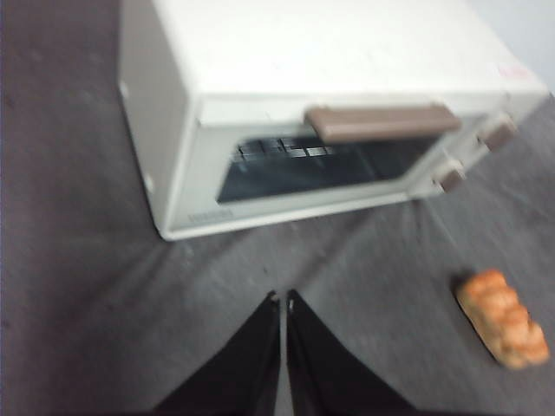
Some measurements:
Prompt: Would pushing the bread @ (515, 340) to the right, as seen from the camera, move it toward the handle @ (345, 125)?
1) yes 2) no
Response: 2

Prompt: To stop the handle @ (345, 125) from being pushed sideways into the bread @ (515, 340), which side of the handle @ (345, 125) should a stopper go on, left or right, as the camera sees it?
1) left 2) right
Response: 2

